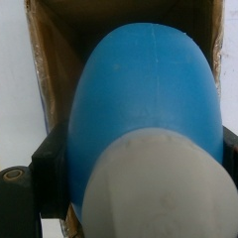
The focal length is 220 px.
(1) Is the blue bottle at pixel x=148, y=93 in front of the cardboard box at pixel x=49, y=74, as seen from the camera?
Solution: Yes
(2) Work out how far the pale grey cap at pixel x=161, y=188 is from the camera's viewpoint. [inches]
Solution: Around 2 in
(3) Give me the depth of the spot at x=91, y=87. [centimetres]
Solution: Around 7 cm
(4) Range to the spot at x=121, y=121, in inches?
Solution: Around 3 in
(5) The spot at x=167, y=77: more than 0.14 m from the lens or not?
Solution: No
